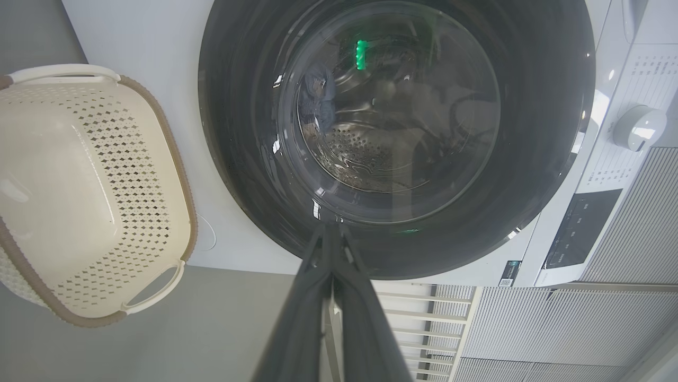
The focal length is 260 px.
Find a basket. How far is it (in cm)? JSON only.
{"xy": [99, 227], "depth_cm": 41.8}
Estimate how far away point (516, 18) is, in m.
0.264
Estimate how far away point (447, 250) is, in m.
0.379
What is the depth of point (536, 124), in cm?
29.6
